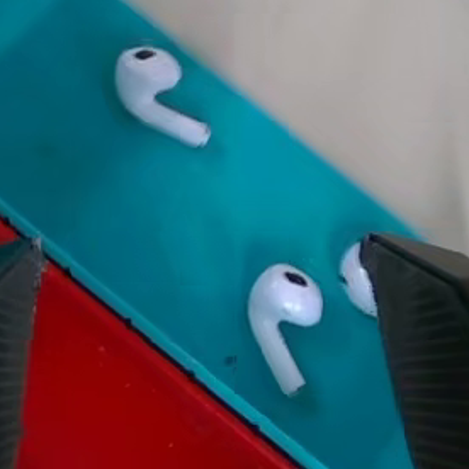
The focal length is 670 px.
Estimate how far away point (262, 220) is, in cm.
18.9
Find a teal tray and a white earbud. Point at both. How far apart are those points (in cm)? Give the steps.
Teal tray: pixel (167, 228), depth ≈ 18.2 cm
White earbud: pixel (148, 72), depth ≈ 18.2 cm
Offset in the image plane ≈ 4.3 cm
Depth offset = 18.2 - 18.2 = 0.0 cm
Straight-line distance = sqrt(offset in the image plane^2 + depth offset^2) = sqrt(4.3^2 + 0.0^2) = 4.3 cm
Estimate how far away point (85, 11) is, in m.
0.192
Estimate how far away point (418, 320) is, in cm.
8.0
